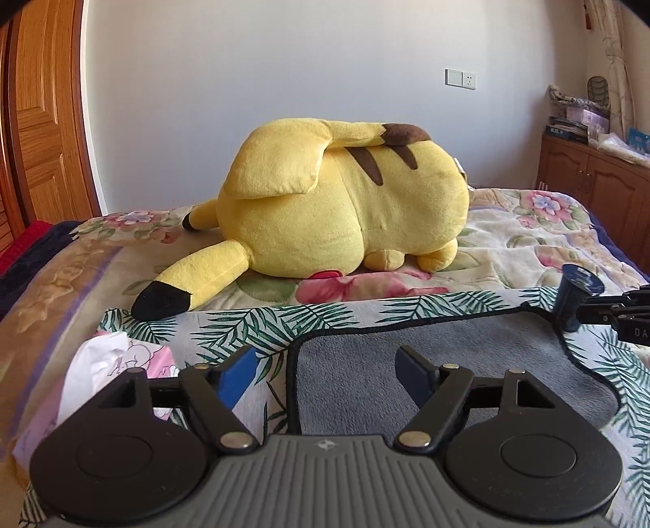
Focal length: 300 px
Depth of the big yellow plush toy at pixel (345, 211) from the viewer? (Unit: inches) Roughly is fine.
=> Approximately 15 in.
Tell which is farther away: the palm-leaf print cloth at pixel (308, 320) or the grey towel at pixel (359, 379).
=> The palm-leaf print cloth is more distant.
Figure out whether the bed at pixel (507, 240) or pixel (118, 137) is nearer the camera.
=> the bed at pixel (507, 240)
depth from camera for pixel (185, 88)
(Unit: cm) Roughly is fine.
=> Its depth is about 106 cm.
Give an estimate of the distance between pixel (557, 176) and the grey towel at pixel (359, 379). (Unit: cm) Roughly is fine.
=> Straight line: 169 cm.
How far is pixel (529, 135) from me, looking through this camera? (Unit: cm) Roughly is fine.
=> That's 126 cm.
